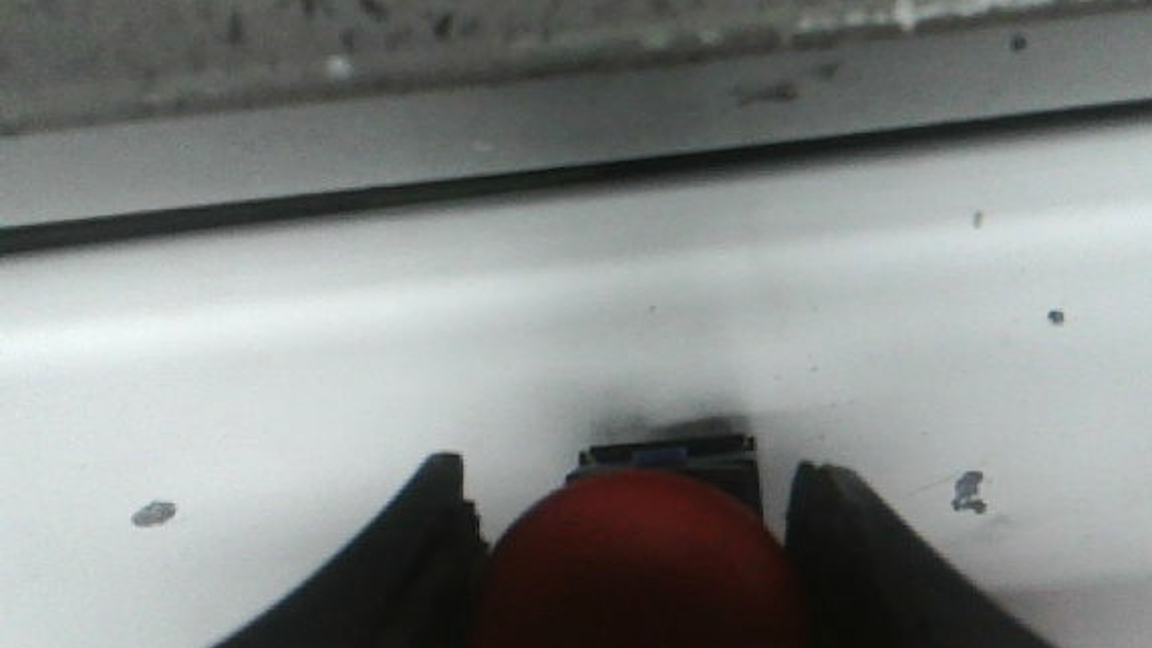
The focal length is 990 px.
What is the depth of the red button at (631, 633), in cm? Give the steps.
Physical size ≈ 3.5 cm
Edge pixels: (472, 633), (804, 633)
Size in the image = 804 - 472 = 332 px
Distance = focal length * physical size / size in the image = 990 * 3.5 / 332 = 10.4 cm
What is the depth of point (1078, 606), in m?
0.176
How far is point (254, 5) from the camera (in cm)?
9.0
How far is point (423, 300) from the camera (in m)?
0.184
